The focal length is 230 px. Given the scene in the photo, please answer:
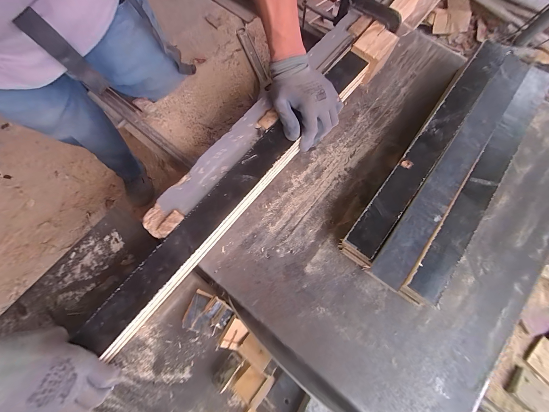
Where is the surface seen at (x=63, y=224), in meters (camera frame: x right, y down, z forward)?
(-1.070, 0.092, 1.187)

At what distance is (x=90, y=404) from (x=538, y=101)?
2.920 ft

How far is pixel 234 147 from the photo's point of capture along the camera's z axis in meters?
0.40

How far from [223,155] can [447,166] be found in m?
0.38

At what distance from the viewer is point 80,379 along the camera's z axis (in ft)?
0.92

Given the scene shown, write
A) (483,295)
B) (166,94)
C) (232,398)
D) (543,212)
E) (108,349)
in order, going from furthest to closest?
1. (166,94)
2. (543,212)
3. (483,295)
4. (232,398)
5. (108,349)

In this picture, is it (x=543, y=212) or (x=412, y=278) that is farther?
(x=543, y=212)

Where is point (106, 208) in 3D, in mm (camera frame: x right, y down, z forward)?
(-872, 11, 1215)

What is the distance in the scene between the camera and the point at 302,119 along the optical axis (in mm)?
395

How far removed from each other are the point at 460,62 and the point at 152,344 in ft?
2.79

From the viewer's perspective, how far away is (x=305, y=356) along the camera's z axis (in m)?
0.36

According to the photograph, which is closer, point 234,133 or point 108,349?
point 108,349

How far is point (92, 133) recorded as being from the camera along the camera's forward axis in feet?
2.18

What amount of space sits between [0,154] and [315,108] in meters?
1.85

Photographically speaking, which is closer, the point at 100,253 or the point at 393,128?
the point at 100,253

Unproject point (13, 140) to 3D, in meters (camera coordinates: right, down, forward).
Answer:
(-1.492, -0.376, 1.336)

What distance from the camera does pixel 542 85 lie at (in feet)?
1.54

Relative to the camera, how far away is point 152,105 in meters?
0.57

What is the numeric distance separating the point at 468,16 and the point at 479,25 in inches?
6.28

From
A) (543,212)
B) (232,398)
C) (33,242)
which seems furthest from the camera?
(33,242)

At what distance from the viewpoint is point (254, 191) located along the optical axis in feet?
1.28

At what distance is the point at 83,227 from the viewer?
1.17m

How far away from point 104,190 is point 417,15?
4.912 ft
